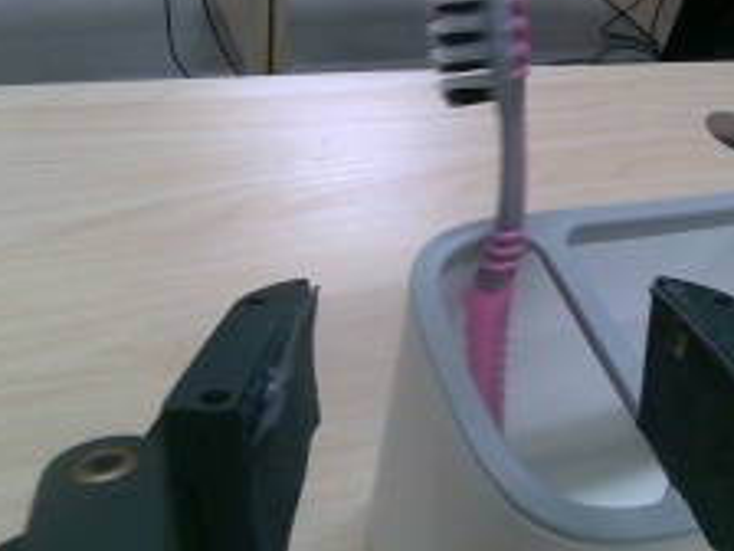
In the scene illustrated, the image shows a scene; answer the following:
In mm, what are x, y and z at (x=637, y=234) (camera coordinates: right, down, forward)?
(67, -10, 172)

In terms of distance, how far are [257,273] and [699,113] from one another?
311 mm

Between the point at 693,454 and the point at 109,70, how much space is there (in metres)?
1.548

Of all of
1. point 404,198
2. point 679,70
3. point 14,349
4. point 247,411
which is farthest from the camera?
point 679,70

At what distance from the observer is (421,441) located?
15.0 cm

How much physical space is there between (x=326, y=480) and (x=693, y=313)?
0.169 metres

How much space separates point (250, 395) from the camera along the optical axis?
2.87 inches

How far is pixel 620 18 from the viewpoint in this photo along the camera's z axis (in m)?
1.982

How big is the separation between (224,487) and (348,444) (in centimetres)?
17.7

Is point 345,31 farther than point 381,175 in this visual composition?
Yes

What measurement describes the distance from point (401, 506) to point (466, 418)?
0.061 meters

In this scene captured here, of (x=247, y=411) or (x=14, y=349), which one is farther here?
(x=14, y=349)

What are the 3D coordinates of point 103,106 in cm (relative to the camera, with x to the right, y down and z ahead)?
(-13.0, -8.4, 36.4)

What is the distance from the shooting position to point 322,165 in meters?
0.352

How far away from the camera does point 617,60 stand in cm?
190.8

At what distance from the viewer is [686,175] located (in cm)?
38.8

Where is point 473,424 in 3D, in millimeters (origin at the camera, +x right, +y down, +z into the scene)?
(19, 26, 121)

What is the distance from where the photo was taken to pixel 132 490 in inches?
2.51

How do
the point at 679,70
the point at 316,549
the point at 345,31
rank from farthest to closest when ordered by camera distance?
the point at 345,31 → the point at 679,70 → the point at 316,549

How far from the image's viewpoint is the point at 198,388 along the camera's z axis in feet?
0.241

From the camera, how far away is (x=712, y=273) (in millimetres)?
194

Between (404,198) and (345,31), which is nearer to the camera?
(404,198)

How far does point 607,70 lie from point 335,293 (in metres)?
0.279
